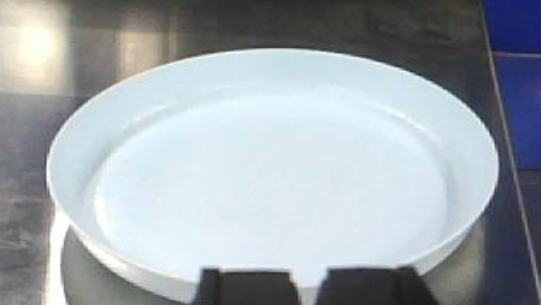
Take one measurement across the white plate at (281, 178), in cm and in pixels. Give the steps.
Actual size ≈ 17.9 cm
Edge pixels: (47, 178), (497, 178)
Size in pixels = 497 - 47 = 450 px
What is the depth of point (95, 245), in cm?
30.1
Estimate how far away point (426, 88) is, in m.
0.407
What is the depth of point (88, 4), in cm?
54.5
